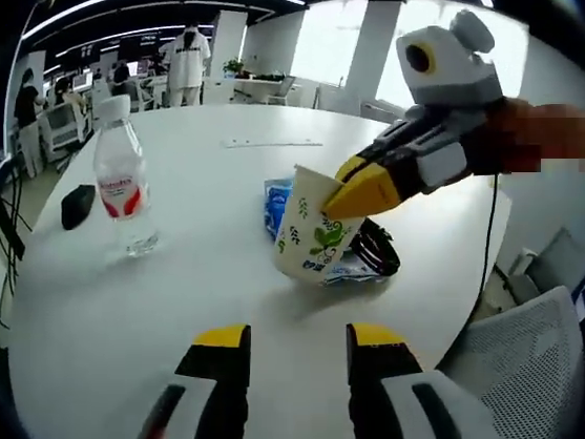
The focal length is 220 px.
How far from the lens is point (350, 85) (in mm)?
2933

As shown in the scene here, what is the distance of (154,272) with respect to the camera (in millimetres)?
206

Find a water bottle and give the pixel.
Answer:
(123, 188)

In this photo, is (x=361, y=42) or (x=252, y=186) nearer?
(x=252, y=186)

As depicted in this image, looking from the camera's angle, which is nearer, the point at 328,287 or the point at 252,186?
the point at 328,287

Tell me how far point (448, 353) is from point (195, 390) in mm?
284

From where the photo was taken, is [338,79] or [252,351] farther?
[338,79]

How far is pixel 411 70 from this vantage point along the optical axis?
0.125 m

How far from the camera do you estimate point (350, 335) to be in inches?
4.00

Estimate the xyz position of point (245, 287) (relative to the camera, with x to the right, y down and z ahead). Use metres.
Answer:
(-0.050, 0.070, 0.220)

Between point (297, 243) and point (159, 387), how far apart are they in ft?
0.561

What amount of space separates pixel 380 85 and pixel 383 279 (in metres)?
3.184

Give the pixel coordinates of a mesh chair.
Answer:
[503, 388]

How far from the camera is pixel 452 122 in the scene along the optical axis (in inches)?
4.27

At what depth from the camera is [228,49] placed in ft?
14.044

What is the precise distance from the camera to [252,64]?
5.046 m

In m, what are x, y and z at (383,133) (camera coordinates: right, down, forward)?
(0.073, -0.070, 0.158)

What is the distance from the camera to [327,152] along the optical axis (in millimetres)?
594

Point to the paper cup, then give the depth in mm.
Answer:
[309, 241], 156 mm

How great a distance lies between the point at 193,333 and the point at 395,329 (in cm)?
20.9

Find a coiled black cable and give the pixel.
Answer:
(379, 249)
